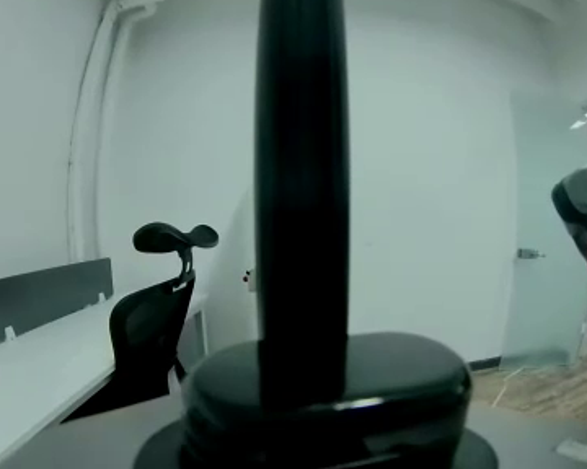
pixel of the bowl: Not in this picture
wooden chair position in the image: Can't see any wooden chair
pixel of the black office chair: 152,319
